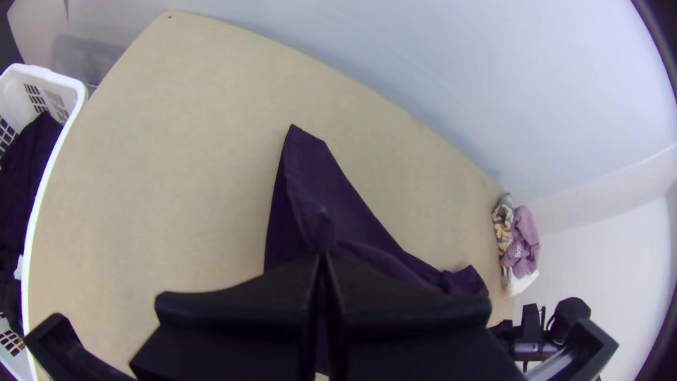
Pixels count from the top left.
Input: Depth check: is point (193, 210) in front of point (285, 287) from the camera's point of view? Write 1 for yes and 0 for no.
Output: 0
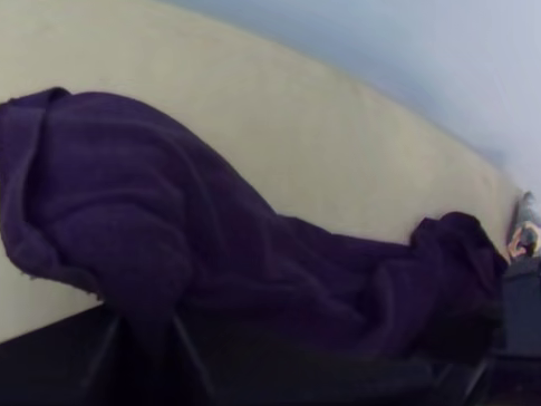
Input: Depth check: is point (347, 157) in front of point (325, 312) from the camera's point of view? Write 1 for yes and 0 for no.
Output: 0
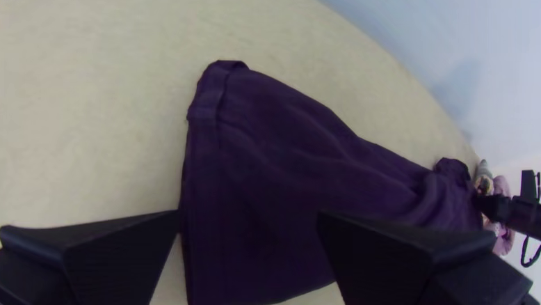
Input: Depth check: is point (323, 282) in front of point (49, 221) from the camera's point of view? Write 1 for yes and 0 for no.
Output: 0
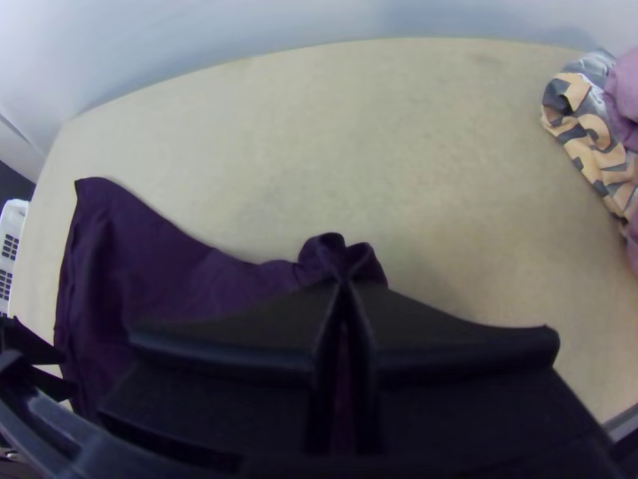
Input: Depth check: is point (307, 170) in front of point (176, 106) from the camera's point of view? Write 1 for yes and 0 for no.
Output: 1
